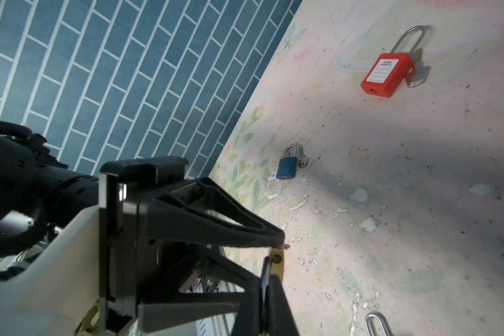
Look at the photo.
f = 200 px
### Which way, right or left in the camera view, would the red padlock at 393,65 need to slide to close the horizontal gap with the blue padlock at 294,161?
left

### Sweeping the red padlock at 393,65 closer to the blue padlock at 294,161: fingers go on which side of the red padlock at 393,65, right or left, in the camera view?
right

